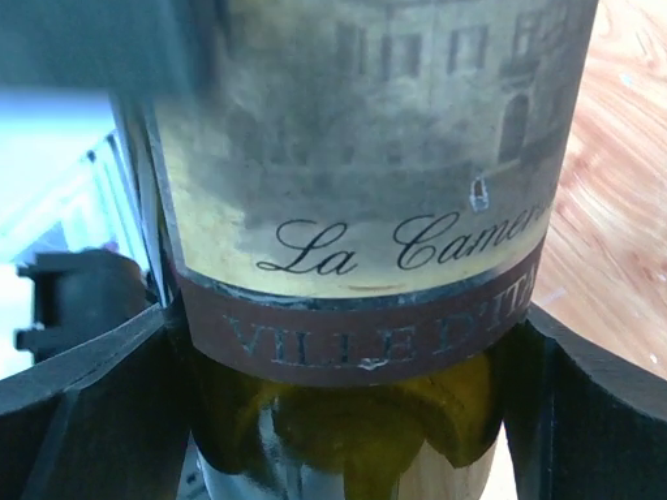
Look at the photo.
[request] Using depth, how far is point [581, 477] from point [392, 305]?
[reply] 4.0 cm.
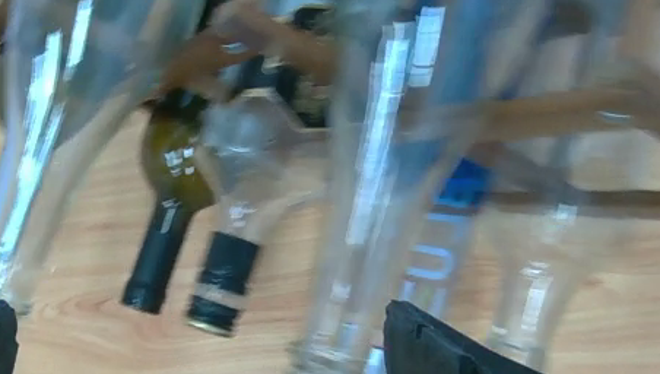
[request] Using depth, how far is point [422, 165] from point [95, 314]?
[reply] 35.9 cm.
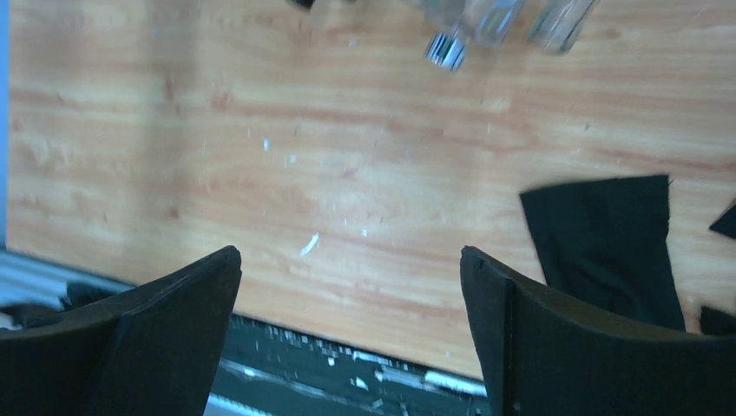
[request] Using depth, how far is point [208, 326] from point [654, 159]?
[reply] 40.3 cm.
